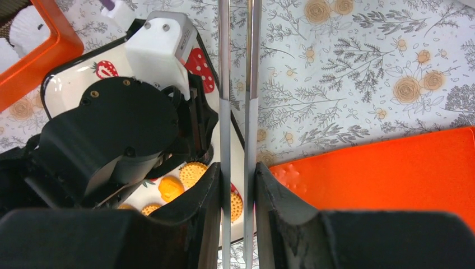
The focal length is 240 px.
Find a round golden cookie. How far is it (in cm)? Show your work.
Location: (192, 172)
Edges: (182, 182), (201, 163)
Size in pixels = √((201 − 182)² + (182 − 163)²) = 27 px
Actual size ≈ 4.2 cm
Depth = focal length × actual size / size in pixels = 240 × 4.2 / 27 = 37.3 cm
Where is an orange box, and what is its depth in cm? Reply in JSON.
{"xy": [61, 49], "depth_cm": 34.7}
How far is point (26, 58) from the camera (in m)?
0.330
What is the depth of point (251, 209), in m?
0.128
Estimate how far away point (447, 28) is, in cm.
36.1
